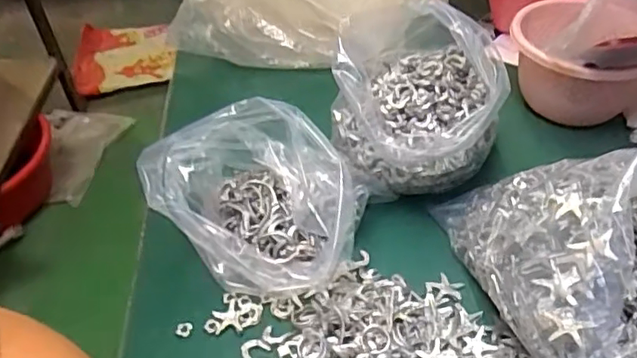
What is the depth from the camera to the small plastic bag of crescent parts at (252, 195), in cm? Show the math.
Edge pixels: (190, 123), (333, 278)
True span across the view ≈ 16.0 cm
Span in pixels = √((333 − 190)² + (278 − 123)²) = 211 px
Focal length ≈ 590 px
Depth = focal length × true span / span in pixels = 590 × 16.0 / 211 = 44.7 cm
